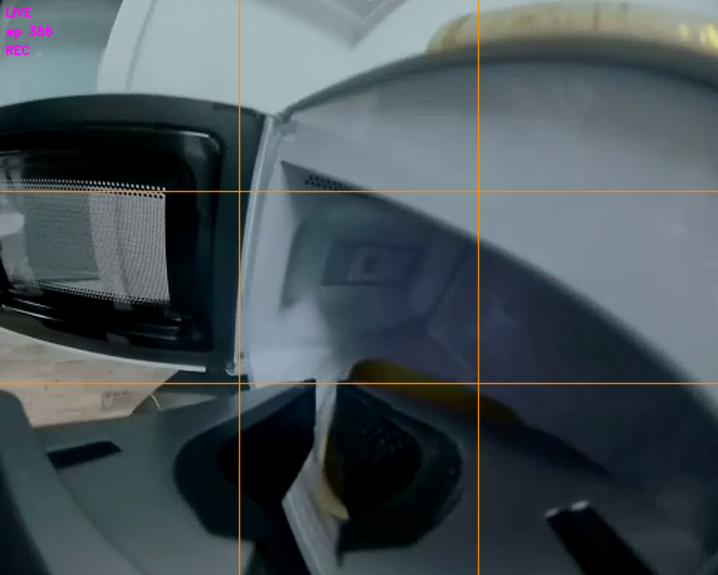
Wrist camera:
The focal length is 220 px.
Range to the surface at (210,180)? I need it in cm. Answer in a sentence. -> The camera sees the surface at (210,180) at a depth of 11.8 centimetres.
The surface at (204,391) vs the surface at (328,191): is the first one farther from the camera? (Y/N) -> Y.
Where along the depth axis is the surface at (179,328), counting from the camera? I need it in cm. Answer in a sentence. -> Along the camera's viewing axis, the surface at (179,328) is 17.4 centimetres out.
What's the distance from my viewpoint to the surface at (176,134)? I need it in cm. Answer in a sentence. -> The camera sees the surface at (176,134) at a depth of 9.2 centimetres.
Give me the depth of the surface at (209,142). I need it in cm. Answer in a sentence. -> Along the camera's viewing axis, the surface at (209,142) is 10.3 centimetres out.
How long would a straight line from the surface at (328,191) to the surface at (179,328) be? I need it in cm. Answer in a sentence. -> The surface at (179,328) lies at a distance from the surface at (328,191) of about 18.8 centimetres.
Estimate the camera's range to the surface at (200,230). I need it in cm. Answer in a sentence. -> From where the picture was taken, the surface at (200,230) is about 13.6 centimetres away.
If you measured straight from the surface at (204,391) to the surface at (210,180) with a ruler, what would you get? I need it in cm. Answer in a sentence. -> Measured in 3D, the distance from the surface at (204,391) to the surface at (210,180) is 20.4 centimetres.
